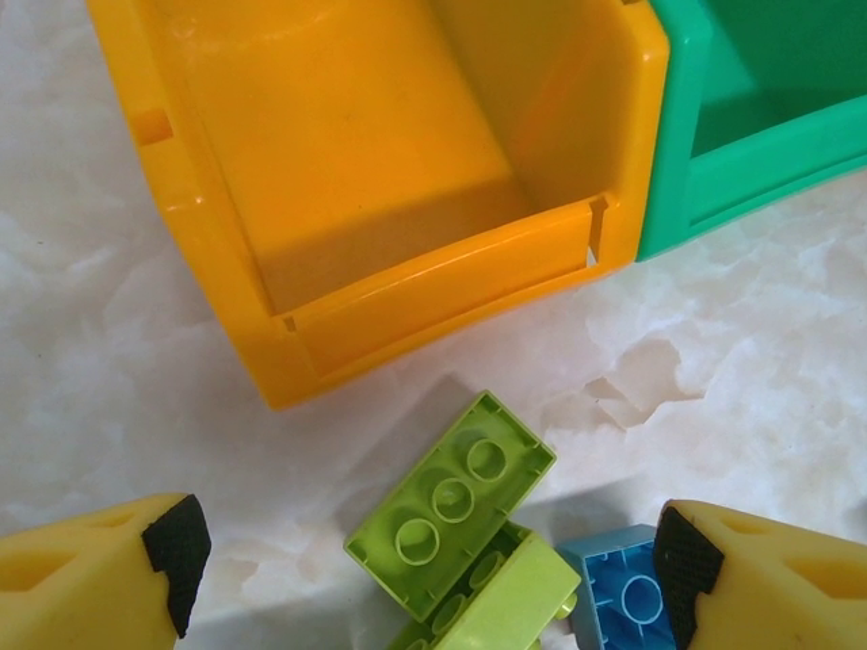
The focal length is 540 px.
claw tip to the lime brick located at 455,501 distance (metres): 0.072
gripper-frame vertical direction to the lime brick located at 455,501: down
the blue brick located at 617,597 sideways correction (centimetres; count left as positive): -5.5
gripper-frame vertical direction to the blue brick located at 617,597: down
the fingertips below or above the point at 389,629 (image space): above
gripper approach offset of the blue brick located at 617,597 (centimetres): 3.5
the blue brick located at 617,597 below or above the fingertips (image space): below
